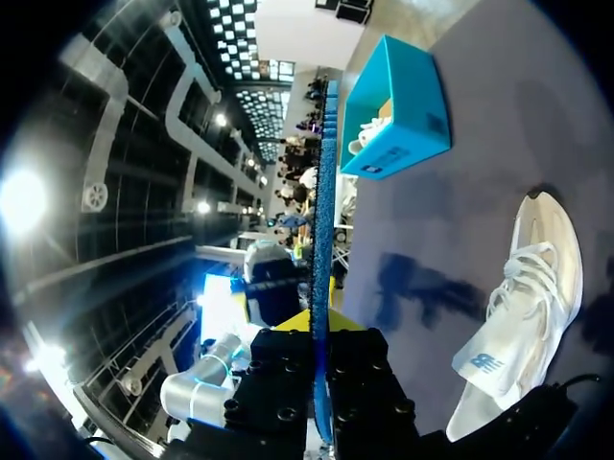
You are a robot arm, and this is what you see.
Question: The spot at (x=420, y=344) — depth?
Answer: About 0.35 m.

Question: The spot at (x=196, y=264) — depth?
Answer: About 5.84 m.

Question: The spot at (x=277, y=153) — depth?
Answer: About 7.31 m.

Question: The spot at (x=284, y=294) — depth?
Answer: About 0.29 m.

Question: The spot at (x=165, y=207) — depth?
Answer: About 4.24 m.

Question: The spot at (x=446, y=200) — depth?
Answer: About 0.33 m.

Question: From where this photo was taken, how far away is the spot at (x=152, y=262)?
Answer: About 3.89 m.

